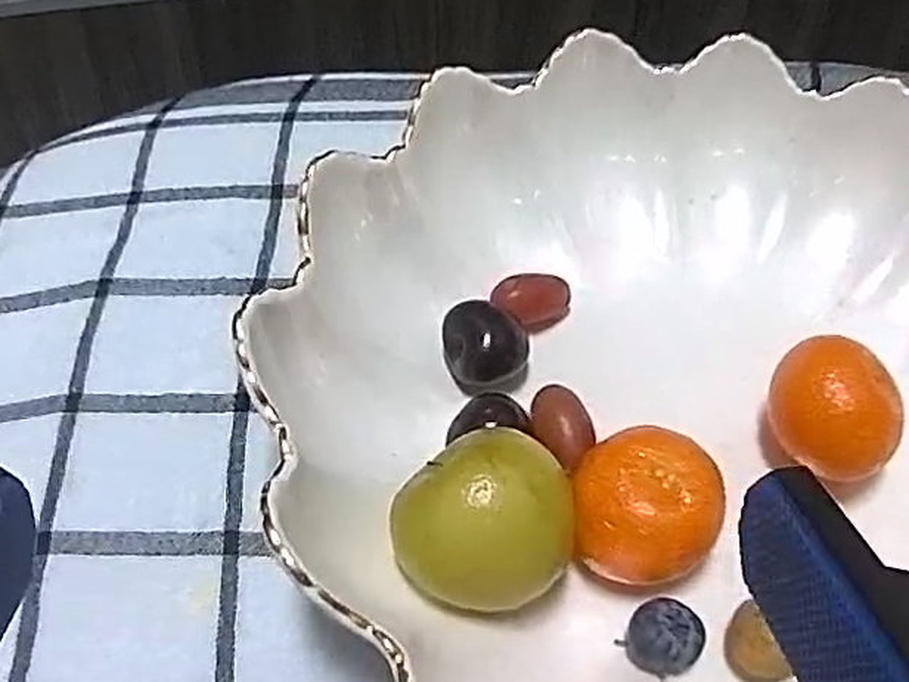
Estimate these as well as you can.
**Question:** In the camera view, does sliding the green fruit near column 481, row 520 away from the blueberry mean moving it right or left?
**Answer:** left

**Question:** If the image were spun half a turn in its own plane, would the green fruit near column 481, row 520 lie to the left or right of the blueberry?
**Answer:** right

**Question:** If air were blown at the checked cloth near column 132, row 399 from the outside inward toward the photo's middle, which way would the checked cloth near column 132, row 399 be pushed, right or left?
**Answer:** right

